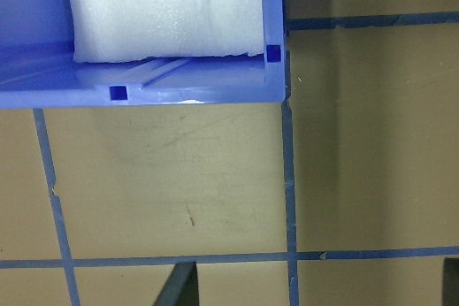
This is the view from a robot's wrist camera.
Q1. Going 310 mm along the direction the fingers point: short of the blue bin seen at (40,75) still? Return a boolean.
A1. False

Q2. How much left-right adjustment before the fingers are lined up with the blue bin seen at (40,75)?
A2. Left: 20 cm

